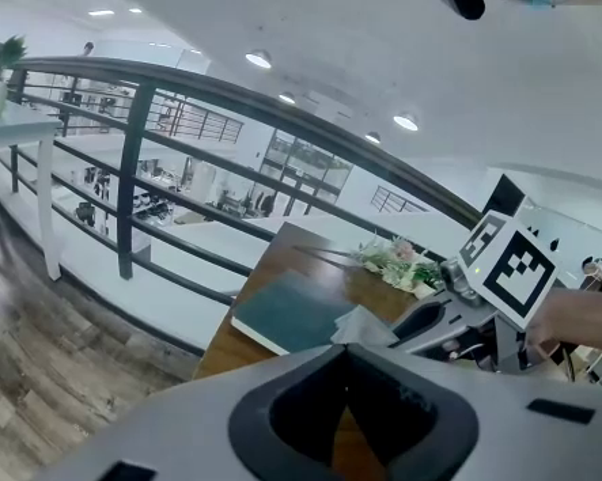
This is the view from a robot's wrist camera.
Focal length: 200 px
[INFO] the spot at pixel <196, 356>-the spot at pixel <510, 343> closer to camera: The spot at pixel <510, 343>
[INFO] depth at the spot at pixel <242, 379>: 6.6cm
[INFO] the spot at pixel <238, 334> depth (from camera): 19.7cm
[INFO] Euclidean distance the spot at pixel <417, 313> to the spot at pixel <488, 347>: 8.5cm
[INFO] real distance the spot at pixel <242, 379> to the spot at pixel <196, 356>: 99.3cm
